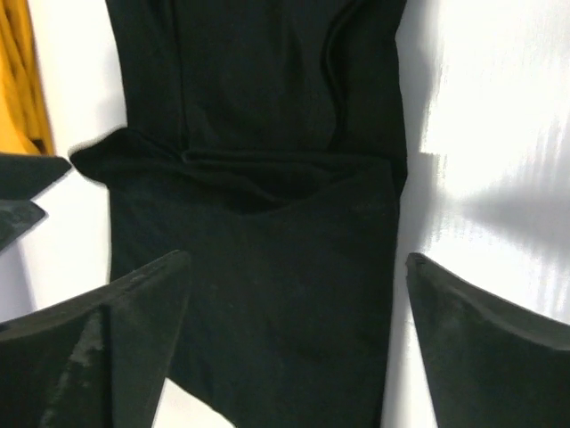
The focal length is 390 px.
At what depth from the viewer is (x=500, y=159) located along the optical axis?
14.7 centimetres

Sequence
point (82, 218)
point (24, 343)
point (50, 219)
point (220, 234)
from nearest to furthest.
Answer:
point (24, 343) < point (220, 234) < point (82, 218) < point (50, 219)

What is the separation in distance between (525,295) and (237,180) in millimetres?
162

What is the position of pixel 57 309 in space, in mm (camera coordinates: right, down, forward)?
(-53, 22, 94)

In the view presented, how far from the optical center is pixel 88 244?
46.5 cm

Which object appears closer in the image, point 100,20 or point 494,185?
point 494,185

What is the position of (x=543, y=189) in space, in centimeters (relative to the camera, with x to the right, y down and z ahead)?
(9.8, -0.9, 13.8)

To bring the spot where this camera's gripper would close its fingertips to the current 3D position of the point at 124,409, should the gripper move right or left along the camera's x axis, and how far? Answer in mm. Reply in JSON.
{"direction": "left", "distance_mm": 46}

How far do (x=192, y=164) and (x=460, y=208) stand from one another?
6.75 inches

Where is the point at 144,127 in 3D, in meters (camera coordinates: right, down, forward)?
(-0.107, -0.066, 0.304)

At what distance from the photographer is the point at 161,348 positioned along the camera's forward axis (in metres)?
0.126

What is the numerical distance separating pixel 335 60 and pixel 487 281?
0.122m

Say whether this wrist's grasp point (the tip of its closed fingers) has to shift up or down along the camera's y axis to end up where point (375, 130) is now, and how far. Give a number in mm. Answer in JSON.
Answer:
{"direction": "up", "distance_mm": 56}

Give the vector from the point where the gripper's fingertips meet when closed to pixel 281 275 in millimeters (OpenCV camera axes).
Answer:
(-6, 19, 84)

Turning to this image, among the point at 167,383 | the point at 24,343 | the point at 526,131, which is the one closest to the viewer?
the point at 24,343

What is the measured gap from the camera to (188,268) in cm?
15.2

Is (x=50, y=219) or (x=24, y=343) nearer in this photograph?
(x=24, y=343)

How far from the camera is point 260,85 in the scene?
8.48 inches

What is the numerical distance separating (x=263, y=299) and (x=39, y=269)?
538 mm

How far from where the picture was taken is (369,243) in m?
0.190

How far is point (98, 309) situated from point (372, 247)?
131mm

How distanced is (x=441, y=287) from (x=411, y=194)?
0.076 metres

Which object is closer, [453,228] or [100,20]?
[453,228]

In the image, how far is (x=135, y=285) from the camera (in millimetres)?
109

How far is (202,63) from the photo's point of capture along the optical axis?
248 millimetres

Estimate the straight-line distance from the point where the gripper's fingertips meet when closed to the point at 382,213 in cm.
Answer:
5.6

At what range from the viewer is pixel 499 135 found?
0.145m
